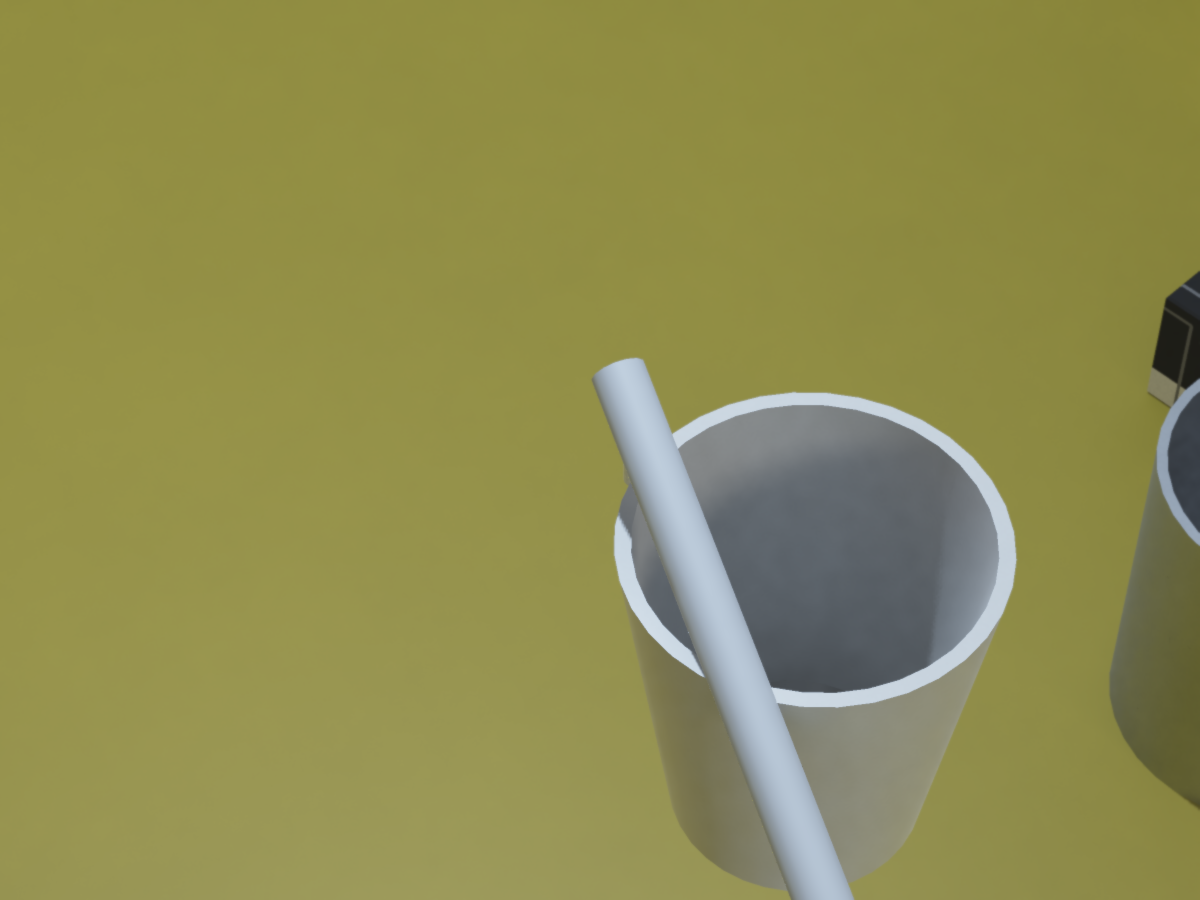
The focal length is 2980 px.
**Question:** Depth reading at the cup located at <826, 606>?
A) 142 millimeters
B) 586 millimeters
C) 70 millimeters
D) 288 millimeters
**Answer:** B

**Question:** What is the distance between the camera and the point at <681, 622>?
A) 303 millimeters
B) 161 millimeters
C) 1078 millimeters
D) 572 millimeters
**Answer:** D

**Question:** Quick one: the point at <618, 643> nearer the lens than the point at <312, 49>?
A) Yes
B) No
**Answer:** A

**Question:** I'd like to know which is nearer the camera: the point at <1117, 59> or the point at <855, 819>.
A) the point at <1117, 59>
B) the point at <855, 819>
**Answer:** B

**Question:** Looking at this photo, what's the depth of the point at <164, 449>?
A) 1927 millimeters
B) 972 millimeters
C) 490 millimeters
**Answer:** B

